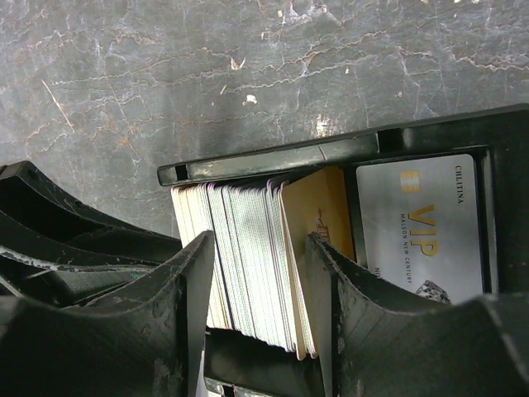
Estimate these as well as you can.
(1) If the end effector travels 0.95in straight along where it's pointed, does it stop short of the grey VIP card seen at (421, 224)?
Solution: no
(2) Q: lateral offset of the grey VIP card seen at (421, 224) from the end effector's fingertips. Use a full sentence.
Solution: Measured left/right from the fingertips, the grey VIP card seen at (421, 224) sits 83mm to the right.
